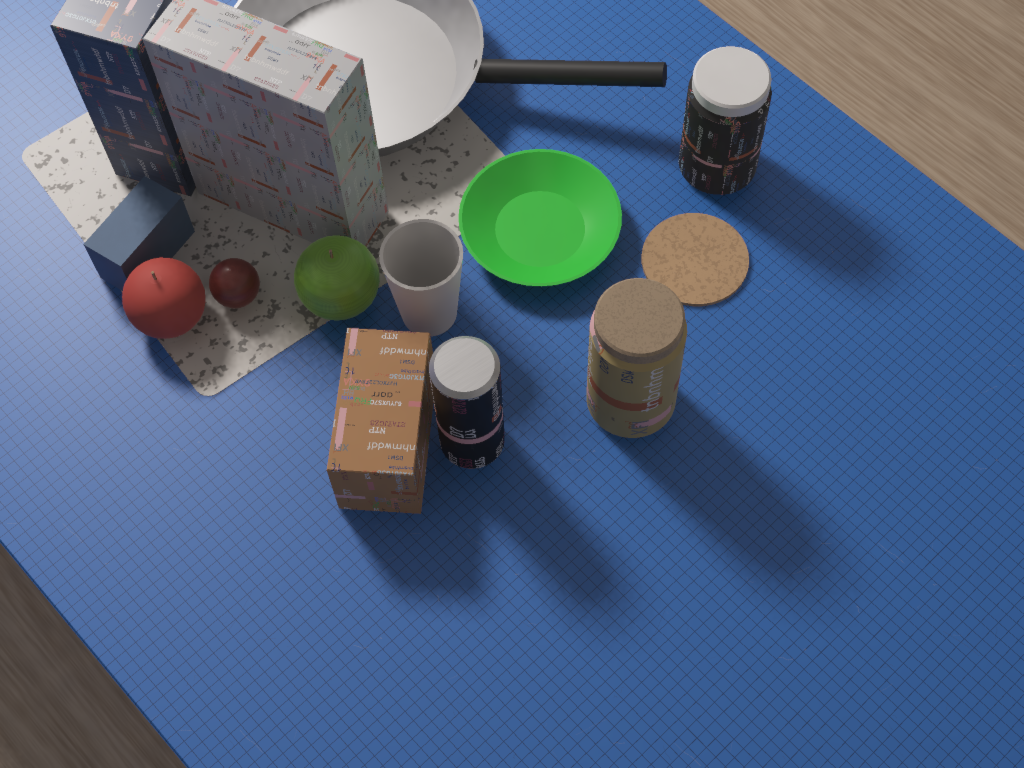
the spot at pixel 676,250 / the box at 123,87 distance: 0.48 m
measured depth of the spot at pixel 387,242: 1.22 m
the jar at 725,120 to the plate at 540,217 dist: 0.19 m
